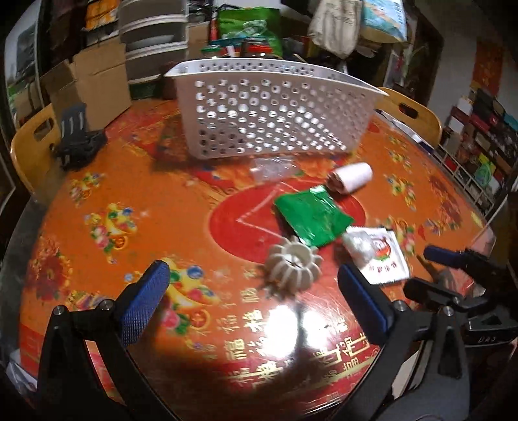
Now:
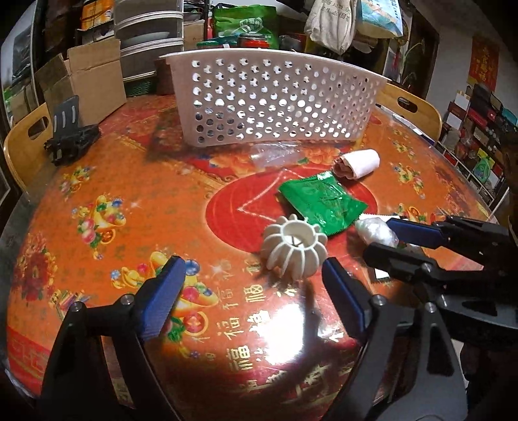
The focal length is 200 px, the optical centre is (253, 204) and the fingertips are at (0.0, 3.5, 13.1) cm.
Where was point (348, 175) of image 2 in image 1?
[340, 189]
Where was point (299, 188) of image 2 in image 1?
[293, 203]
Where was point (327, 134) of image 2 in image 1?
[323, 147]
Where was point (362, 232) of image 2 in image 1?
[346, 245]
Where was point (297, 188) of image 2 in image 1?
[291, 203]
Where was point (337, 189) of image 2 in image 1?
[328, 203]
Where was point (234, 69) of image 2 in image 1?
[234, 89]
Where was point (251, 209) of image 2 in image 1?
[249, 220]
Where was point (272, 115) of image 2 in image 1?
[271, 131]
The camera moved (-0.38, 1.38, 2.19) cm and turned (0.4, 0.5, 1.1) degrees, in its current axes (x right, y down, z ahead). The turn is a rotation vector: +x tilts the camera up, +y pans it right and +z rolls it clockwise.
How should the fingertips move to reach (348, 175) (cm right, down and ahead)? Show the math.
In image 1: (340, 189)
Lens distortion: too large to triangulate
Estimated depth ≈ 20.0 cm
Right of the camera ≈ 10.4 cm
Down from the camera ≈ -3.2 cm
From the fingertips = (right, down, depth) - fingertips = (10.4, -3.2, 20.0) - (0.0, 3.5, 13.1) = (10.4, -6.7, 6.9) cm
Between the fingers? no
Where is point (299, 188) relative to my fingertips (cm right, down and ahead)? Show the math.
In image 1: (293, 203)
Lens distortion: small
With the camera's turn undone = (293, 203) rotated by (-0.4, -0.5, -1.1) degrees = (291, 204)
Shift in y = 204 - 188 = 16 px
Pixels from centre = 204 - 204 = 0 px
Depth = (focal length * move down - pixels from centre * move ahead) / shift = (200 * 1.38 - 0 * 2.19) / 16 = (276 - 0) / 16 = 276 / 16 = 17.2 cm
Right of the camera = (x - centre x) * depth / focal length = (299 - 253) * 17.2 / 200 = 4.0 cm
Down from the camera = (y - centre y) * depth / focal length = (188 - 204) * 17.2 / 200 = -1.4 cm
From the fingertips = (right, down, depth) - fingertips = (4.0, -1.4, 17.2) - (0.0, 3.5, 13.1) = (4.0, -4.9, 4.1) cm
Between the fingers? no
